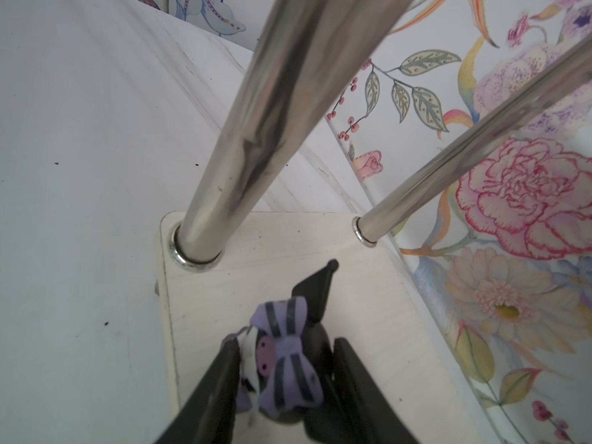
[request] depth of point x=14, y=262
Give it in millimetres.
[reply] Its depth is about 139 millimetres.
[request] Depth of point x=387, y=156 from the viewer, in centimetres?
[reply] 44.8 centimetres from the camera.
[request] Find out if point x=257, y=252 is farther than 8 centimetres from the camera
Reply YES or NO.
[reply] YES.
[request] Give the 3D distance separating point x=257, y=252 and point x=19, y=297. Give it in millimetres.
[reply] Roughly 134 millimetres in a straight line.
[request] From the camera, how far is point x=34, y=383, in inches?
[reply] Roughly 4.9 inches.
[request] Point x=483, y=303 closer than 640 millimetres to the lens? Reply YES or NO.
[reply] YES.
